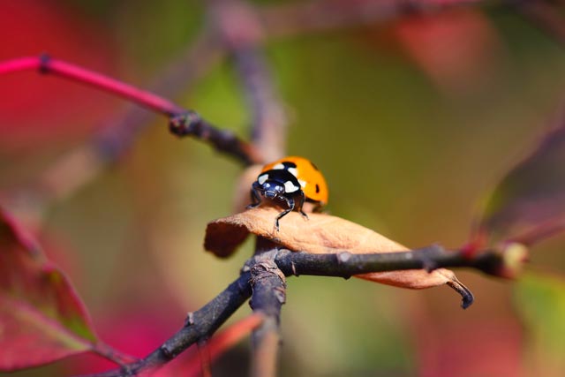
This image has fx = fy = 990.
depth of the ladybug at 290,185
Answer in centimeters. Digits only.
8.0
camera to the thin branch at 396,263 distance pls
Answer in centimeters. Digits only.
6.2
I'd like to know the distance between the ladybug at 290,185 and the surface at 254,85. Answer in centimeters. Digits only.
3.8
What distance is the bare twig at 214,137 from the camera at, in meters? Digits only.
0.087
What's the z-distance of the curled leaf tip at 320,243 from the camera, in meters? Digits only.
0.068
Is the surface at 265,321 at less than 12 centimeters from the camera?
yes
